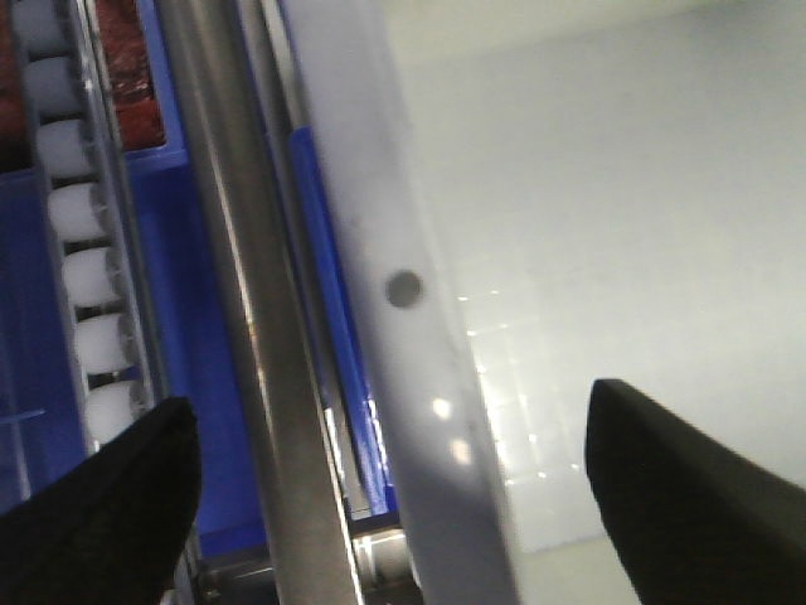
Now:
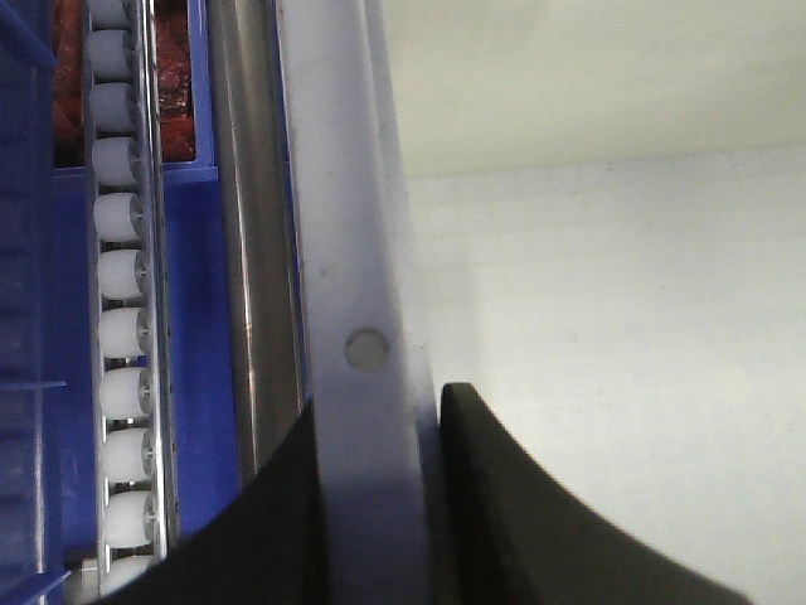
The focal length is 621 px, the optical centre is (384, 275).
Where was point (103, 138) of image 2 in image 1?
[48, 123]
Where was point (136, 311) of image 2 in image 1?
[116, 318]
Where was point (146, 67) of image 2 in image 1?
[87, 38]
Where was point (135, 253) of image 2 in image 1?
[104, 252]
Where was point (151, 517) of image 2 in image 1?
hidden
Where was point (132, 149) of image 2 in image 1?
[84, 132]
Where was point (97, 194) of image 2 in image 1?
[50, 190]
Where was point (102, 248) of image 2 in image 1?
[66, 251]
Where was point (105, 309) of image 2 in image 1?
[79, 319]
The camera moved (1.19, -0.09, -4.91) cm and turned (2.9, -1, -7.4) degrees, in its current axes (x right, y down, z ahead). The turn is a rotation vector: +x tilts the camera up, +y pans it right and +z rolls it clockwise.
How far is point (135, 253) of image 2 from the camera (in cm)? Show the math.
In image 1: (104, 252)
Lens distortion: small
Without the rotation = (104, 252) rotated by (-2.9, 1, 7.4) degrees = (121, 249)
Parallax in x = 121 - 135 = -14 px
Pixels from centre = 121 - 384 = -263 px
Depth = (focal length × move right - pixels from centre × move ahead) / parallax = (621 × 1.19 - (-263) × (-4.91)) / (-14) = (738.99 - 1291.33) / (-14) = -552.34 / (-14) = 39.5 cm
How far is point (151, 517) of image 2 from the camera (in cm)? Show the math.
In image 1: hidden, so can't triangulate
Depth ≈ 36.7 cm
